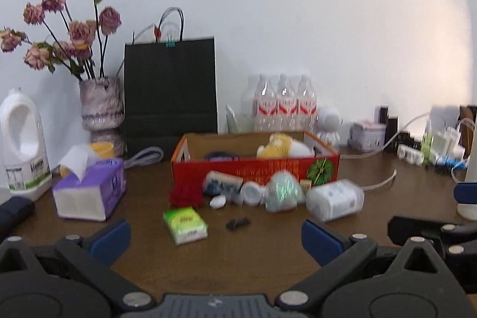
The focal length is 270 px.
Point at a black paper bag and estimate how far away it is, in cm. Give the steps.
Pixel: (171, 90)
Edges: (124, 96), (216, 93)
Apparent span = √((216 - 124)² + (96 - 93)²) = 92 px
Physical span ≈ 25.3 cm
Distance from the camera = focal length × physical span / apparent span = 270 × 25.3 / 92 = 74.2 cm
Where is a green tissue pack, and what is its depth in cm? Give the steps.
Pixel: (185, 224)
Edges: (168, 229), (203, 219)
Apparent span = √((203 - 168)² + (229 - 219)²) = 36 px
Physical span ≈ 5.4 cm
Distance from the camera = focal length × physical span / apparent span = 270 × 5.4 / 36 = 40.5 cm
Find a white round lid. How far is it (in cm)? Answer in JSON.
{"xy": [251, 192], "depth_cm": 47.6}
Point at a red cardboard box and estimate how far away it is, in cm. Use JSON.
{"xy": [254, 167], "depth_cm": 49.8}
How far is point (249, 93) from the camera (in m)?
0.812
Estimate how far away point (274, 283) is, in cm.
29.0
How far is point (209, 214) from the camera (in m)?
0.456
